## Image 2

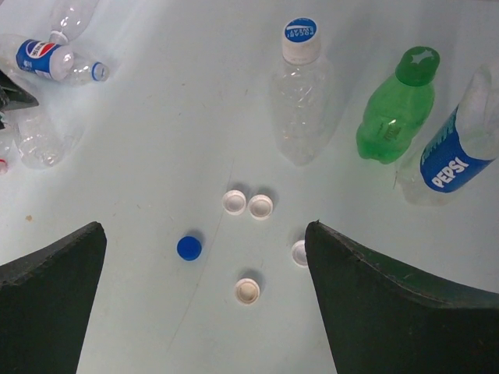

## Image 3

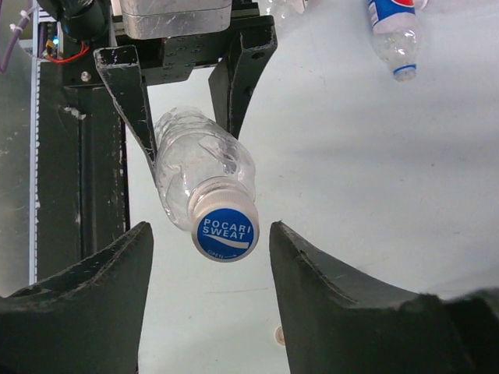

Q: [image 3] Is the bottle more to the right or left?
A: right
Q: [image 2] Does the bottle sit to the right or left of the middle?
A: right
